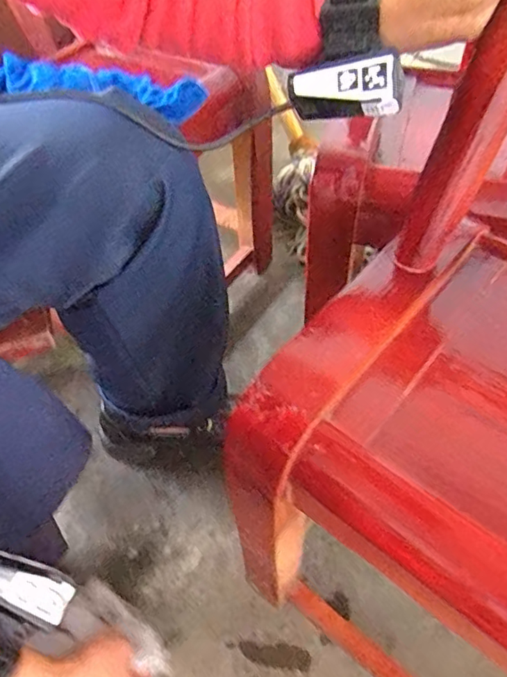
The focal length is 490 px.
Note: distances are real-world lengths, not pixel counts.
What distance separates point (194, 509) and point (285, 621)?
0.549 ft

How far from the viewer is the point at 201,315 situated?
0.475 m

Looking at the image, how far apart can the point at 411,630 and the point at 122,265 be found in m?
0.491

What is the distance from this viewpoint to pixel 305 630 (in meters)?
0.535

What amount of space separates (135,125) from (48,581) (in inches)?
12.41

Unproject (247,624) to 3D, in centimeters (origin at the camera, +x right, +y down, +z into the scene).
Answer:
(-0.7, 31.6, 54.1)

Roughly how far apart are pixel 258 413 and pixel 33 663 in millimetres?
221

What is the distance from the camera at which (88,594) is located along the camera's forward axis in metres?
0.456

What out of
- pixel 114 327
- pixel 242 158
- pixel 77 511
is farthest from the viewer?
pixel 242 158

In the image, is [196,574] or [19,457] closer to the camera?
[19,457]

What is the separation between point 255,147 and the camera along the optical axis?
0.702 m

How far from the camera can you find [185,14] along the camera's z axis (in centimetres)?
31.2

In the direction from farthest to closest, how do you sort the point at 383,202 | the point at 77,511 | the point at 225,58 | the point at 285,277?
1. the point at 285,277
2. the point at 77,511
3. the point at 383,202
4. the point at 225,58

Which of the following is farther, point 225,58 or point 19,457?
point 19,457

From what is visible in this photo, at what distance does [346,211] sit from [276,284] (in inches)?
15.98

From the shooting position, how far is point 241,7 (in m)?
0.298

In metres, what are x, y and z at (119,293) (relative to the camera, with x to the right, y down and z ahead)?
(-0.102, -0.034, 0.372)

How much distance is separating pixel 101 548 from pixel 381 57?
0.581m

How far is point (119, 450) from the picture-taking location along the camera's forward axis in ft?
2.231

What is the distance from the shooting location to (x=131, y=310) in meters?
0.404

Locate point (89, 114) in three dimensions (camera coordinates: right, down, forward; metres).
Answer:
(-0.103, -0.141, 0.307)

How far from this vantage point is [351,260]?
19.95 inches

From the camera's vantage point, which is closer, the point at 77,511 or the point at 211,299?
the point at 211,299
